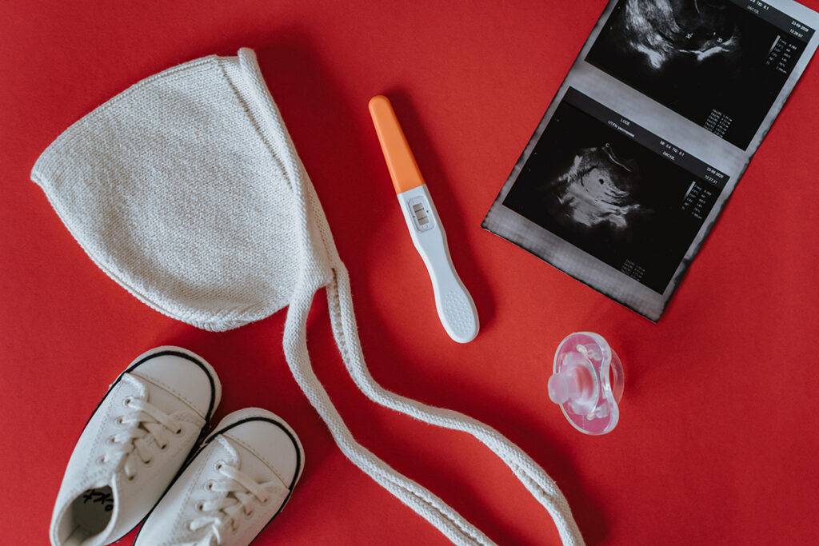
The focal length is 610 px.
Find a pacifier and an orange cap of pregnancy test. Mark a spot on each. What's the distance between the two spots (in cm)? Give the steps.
Pacifier: at (587, 382), depth ≈ 31.9 cm
Orange cap of pregnancy test: at (395, 145), depth ≈ 33.0 cm
Gap in the image plane ≈ 16.1 cm
Depth gap = 33.0 − 31.9 = 1.1 cm
Total distance = √(gap in the image plane² + depth gap²) = √(16.1² + 1.1²) = 16.1 cm
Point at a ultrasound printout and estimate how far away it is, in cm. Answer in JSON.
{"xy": [616, 190], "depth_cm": 33.4}
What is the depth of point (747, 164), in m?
0.339
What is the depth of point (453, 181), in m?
0.338
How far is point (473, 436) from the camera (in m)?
0.337
